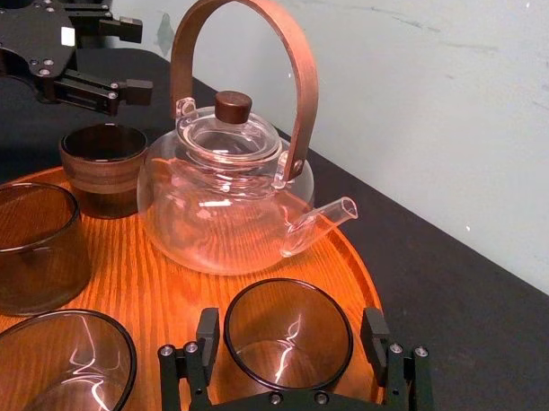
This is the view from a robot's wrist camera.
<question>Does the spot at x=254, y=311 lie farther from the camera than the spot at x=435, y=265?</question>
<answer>No.</answer>
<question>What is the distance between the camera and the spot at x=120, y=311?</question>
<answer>23.5 cm.</answer>
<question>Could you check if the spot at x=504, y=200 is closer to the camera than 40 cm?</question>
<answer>Yes.</answer>
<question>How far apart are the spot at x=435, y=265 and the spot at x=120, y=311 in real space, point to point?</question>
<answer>27.0 cm.</answer>
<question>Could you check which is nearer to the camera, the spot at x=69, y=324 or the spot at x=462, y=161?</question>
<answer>The spot at x=69, y=324.</answer>
